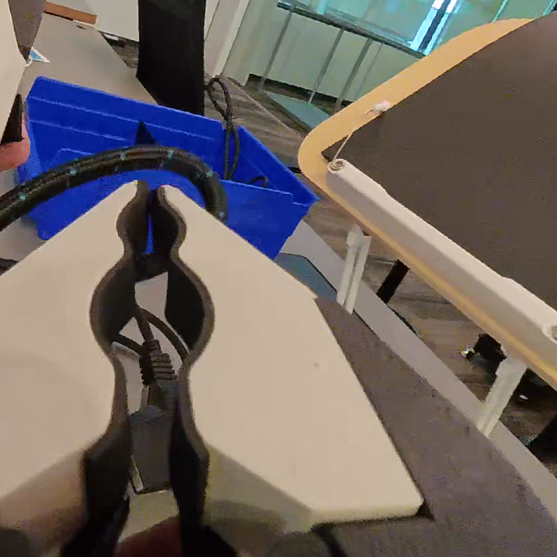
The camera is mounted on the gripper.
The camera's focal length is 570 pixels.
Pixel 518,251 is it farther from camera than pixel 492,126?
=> no
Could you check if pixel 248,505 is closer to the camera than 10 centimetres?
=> yes
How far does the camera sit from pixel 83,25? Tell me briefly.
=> Along the camera's viewing axis, pixel 83,25 is 177.2 centimetres out.
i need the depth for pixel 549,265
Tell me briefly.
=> The estimated depth of pixel 549,265 from the camera is 37.2 centimetres.
